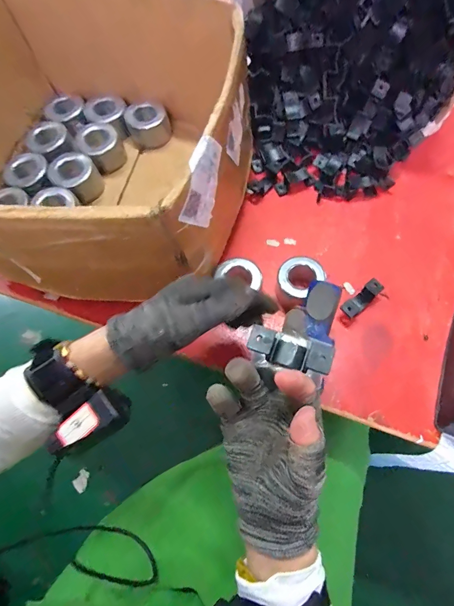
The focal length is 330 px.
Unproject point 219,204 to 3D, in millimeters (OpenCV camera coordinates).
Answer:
(-6, -107, 391)

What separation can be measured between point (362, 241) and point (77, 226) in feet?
1.176

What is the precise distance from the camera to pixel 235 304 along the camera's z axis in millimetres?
280

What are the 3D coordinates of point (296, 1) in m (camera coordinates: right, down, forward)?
(0.100, -0.407, 0.491)

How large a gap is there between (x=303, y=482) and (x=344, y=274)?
1.034 feet

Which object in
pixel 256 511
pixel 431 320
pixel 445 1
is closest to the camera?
pixel 256 511

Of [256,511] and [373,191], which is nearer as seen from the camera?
[256,511]

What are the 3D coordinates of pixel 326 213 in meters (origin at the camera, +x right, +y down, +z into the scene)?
(0.151, -0.130, 0.494)

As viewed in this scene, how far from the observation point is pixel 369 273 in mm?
445

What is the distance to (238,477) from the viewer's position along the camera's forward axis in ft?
0.807

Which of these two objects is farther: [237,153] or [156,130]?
[156,130]

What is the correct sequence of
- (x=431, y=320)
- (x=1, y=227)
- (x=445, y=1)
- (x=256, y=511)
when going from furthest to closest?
1. (x=445, y=1)
2. (x=431, y=320)
3. (x=1, y=227)
4. (x=256, y=511)

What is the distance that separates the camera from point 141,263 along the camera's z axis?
0.360 m

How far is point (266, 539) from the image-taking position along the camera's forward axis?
0.229 metres

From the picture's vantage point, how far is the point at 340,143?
1.631ft

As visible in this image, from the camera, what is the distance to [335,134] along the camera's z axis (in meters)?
0.497

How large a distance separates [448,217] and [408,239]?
7.3cm

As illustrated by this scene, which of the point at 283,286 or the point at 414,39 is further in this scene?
the point at 414,39

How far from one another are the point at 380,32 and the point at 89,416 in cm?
59.1

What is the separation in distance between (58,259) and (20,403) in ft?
0.483

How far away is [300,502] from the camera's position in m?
0.208

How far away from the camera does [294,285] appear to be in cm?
41.2

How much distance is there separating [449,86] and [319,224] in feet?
0.826
